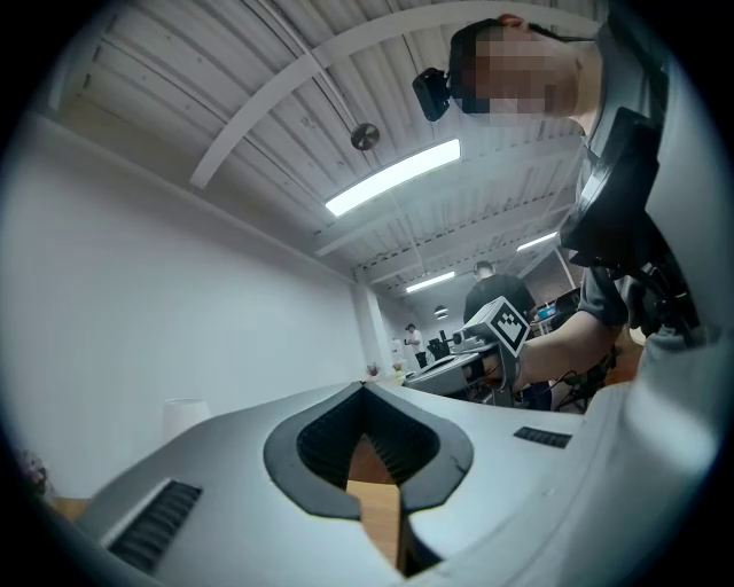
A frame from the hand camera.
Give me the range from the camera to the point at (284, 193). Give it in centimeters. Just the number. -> 136.4
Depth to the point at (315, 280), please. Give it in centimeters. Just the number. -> 200.2
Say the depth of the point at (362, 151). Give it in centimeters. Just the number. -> 118.2
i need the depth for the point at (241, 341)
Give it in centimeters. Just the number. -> 100.8
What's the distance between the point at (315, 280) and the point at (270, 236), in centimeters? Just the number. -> 75.2
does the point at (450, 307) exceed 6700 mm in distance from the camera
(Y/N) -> N
